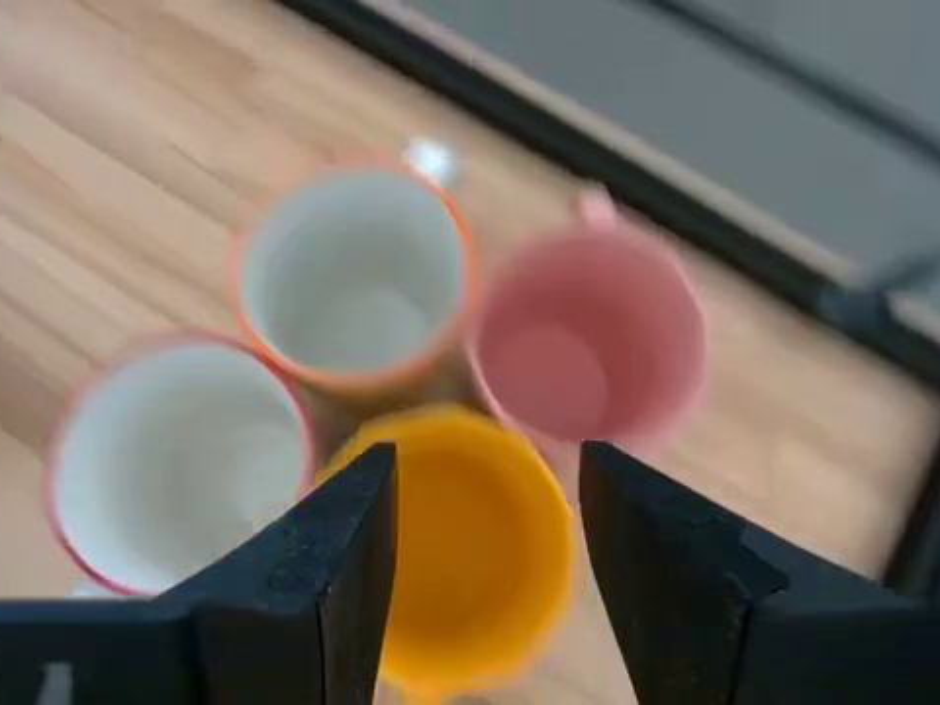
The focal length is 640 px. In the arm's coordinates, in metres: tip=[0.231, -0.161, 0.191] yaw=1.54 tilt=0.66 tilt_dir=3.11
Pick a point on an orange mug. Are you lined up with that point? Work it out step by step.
Orange mug: at (455, 539)
Where the gripper would land if it went straight down: (464, 511)
Gap right in the picture ≈ -0.003 m
Gap up in the picture ≈ -0.010 m
Picture right, in the arm's axes = (cos(yaw), sin(yaw)) = (cos(1.54), sin(1.54)) = (0.031, 1.000)
Picture up, in the arm's axes = (-sin(yaw), cos(yaw)) = (-1.000, 0.031)
Move = gap right · picture right + gap up · picture up = -0.003 · (0.031, 1.000) + (-0.010) · (-1.000, 0.031) = (0.010, -0.003) m
Goal = tip + move = (0.231, -0.161) + (0.010, -0.003) = (0.241, -0.164) m
Length of the move = √(0.010² + (-0.003)²) = 0.010 m
Lined up (within 0.02 m)? 0.010 < 0.02, so yes
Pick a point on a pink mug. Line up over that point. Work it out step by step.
Pink mug: at (584, 357)
Where the gripper would land if it went straight down: (464, 511)
Gap right in the picture ≈ 0.064 m
Gap up in the picture ≈ 0.079 m
Picture right, in the arm's axes = (cos(yaw), sin(yaw)) = (cos(1.54), sin(1.54)) = (0.031, 1.000)
Picture up, in the arm's axes = (-sin(yaw), cos(yaw)) = (-1.000, 0.031)
Move = gap right · picture right + gap up · picture up = 0.064 · (0.031, 1.000) + 0.079 · (-1.000, 0.031) = (-0.077, 0.066) m
Goal = tip + move = (0.231, -0.161) + (-0.077, 0.066) = (0.154, -0.095) m
Length of the move = √((-0.077)² + 0.066²) = 0.101 m
Already lined up (within 0.02 m)? 0.101 ≥ 0.02, so no
